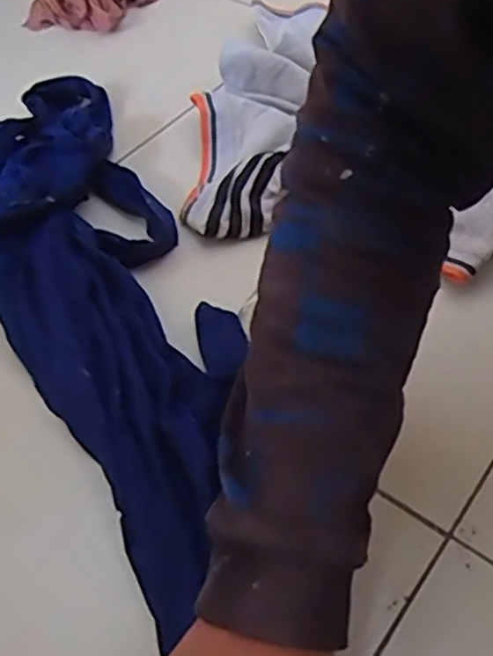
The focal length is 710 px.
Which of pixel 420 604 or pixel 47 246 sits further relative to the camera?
pixel 47 246

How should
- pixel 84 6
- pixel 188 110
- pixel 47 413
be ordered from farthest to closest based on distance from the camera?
pixel 84 6
pixel 188 110
pixel 47 413

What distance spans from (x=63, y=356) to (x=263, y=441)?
20.6 cm

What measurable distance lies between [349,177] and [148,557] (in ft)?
0.76

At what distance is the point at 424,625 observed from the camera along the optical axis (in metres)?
0.37

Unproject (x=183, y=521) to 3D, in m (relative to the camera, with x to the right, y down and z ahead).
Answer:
(-0.034, 0.106, 0.407)

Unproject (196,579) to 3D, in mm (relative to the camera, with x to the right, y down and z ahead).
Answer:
(-25, 133, 392)

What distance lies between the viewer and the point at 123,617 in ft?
1.32

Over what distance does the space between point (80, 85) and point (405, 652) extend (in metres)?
0.55

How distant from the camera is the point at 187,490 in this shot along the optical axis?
1.363 ft

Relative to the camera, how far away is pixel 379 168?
301 mm

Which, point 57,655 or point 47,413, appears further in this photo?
point 47,413

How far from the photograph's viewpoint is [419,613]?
0.37 meters

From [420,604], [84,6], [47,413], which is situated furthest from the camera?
[84,6]

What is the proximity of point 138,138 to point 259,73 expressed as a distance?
123 mm

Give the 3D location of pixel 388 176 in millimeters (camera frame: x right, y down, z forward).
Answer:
(63, -67, 304)

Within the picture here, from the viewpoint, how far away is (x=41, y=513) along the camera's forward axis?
43.4cm

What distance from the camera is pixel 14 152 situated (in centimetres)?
55.8

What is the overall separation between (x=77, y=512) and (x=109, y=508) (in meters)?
0.02

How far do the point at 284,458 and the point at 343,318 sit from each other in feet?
0.21

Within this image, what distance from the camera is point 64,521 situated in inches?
16.84

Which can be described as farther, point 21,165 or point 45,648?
point 21,165

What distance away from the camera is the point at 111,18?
75.6cm
